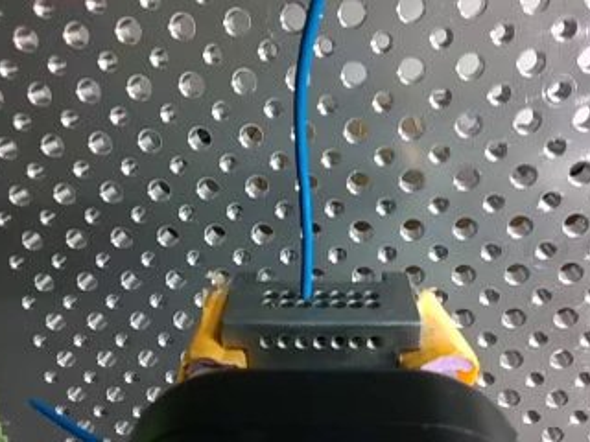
Has the dark perforated connector block at (319,319) got more than 270 millimetres of space between it and the camera?
A. Yes
B. No
=> B
Has pixel (146,179) got more than 100 millimetres of space between it and the camera?
A. Yes
B. No
=> A
Has pixel (511,253) got more than 100 millimetres of space between it and the camera?
A. No
B. Yes
=> B
Has pixel (61,319) got more than 100 millimetres of space between it and the camera?
A. Yes
B. No
=> A
Has pixel (343,137) got more than 90 millimetres of space between it and the camera?
A. No
B. Yes
=> B
Has pixel (386,383) got more than 40 millimetres of space between it and the camera?
A. No
B. Yes
=> B
Tell me if pixel (89,396) is beyond 610 millimetres from the camera.
A. No
B. Yes
=> A
What's the depth of pixel (349,98) in this frame?
A. 93 millimetres
B. 202 millimetres
C. 437 millimetres
=> B
